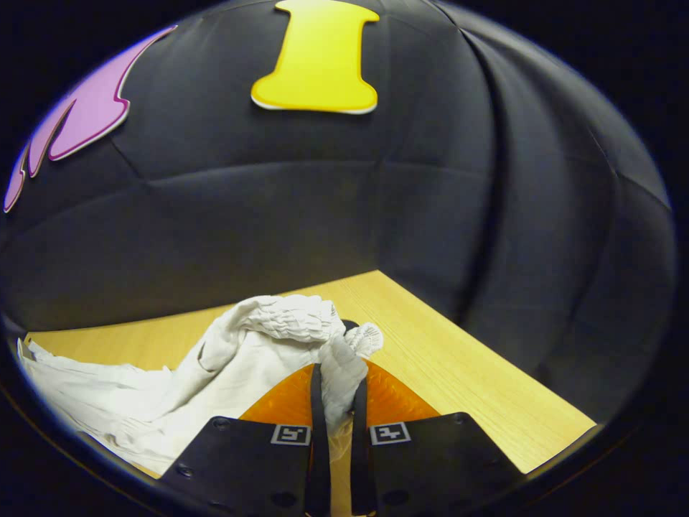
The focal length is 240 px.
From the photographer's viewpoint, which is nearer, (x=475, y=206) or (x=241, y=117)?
(x=241, y=117)

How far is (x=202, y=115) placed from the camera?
195 millimetres

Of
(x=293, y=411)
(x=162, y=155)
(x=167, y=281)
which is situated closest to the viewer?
(x=293, y=411)

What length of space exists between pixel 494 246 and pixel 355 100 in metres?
0.399

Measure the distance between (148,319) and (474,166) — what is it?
2.322ft

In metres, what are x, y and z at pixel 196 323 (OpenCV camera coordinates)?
(-0.226, 0.112, 0.285)

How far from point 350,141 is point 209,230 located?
0.252 metres

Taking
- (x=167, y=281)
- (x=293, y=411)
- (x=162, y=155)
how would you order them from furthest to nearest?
(x=167, y=281), (x=162, y=155), (x=293, y=411)

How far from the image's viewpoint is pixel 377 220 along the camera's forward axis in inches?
15.59

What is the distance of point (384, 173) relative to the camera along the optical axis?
14.09 inches

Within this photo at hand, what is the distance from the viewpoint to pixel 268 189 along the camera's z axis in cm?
28.9

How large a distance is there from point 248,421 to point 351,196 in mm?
347

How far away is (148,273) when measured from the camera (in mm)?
252

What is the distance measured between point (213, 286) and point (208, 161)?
211 mm

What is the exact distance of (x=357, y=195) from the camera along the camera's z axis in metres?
0.355

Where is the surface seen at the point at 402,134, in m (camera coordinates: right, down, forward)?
(0.101, -0.242, 0.334)

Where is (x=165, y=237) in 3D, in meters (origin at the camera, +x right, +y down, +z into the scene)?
(-0.248, -0.036, 0.248)

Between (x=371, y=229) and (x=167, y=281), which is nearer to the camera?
(x=167, y=281)

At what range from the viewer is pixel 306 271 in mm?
381

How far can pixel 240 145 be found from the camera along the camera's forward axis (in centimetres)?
24.2

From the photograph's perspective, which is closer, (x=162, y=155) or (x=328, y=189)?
(x=162, y=155)

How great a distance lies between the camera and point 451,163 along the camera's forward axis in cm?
40.0

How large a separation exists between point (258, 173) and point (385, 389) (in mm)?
301
